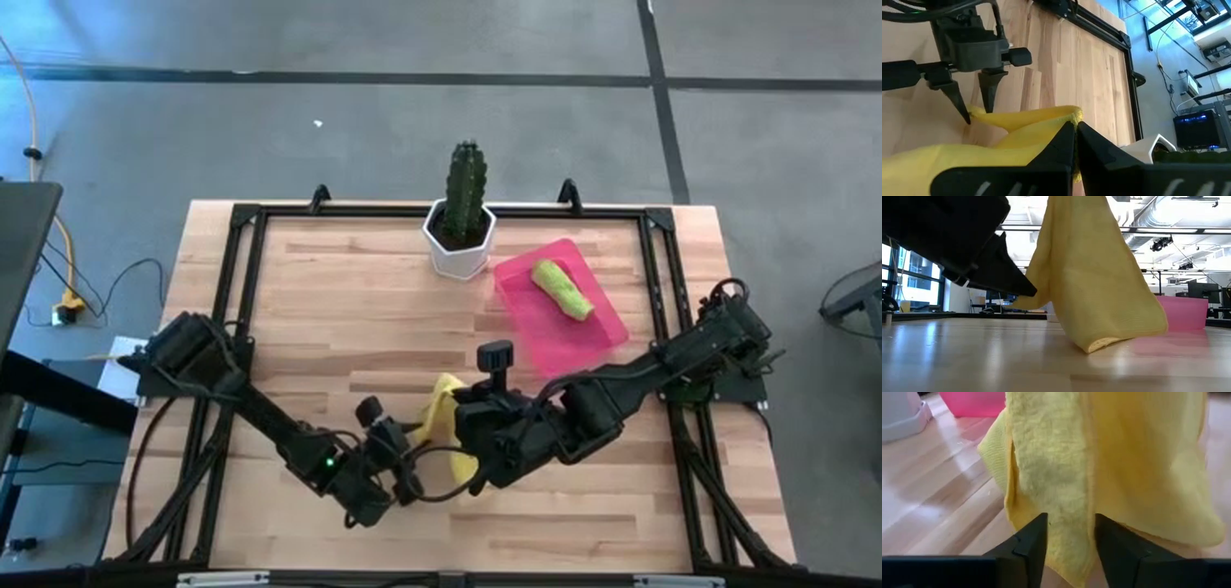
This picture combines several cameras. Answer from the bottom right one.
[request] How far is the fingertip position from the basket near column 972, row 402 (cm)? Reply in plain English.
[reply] The fingertips are 31.9 cm from the basket near column 972, row 402.
